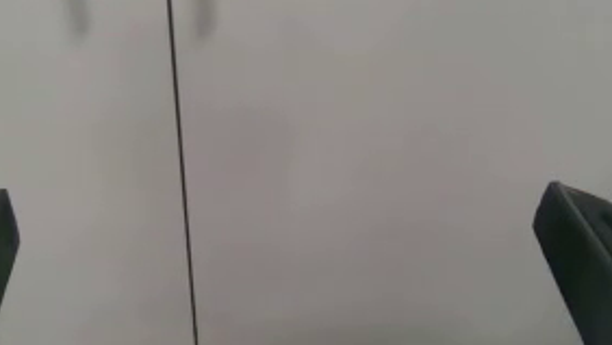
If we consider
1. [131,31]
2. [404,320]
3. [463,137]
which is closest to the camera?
[131,31]

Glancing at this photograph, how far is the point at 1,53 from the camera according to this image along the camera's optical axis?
448mm

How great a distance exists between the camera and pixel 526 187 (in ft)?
1.884

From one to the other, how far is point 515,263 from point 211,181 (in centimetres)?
27.9

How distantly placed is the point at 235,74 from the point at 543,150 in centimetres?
24.2

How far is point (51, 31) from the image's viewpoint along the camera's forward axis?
1.457 feet

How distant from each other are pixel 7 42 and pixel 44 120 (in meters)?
0.062

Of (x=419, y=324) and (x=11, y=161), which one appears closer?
(x=11, y=161)

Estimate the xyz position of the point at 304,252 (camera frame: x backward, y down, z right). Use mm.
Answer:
(-591, 68, -3)

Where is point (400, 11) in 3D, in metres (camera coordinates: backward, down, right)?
(-0.467, -0.101, 0.058)

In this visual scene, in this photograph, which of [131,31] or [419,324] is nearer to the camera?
[131,31]

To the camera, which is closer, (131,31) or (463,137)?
(131,31)

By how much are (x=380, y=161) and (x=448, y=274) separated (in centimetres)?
14.8

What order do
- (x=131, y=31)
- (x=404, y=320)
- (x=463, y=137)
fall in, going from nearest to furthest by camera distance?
(x=131, y=31)
(x=463, y=137)
(x=404, y=320)

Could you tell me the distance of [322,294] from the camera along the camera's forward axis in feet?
2.046

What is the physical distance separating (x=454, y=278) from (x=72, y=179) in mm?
338

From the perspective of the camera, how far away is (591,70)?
51.3 centimetres

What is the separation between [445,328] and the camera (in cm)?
67.3

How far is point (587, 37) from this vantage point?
49.6 cm

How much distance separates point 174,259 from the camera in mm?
577

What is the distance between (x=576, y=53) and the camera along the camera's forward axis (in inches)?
19.78

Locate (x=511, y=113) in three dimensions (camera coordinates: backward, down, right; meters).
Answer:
(-0.527, -0.041, 0.144)

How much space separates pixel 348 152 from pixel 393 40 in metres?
0.093
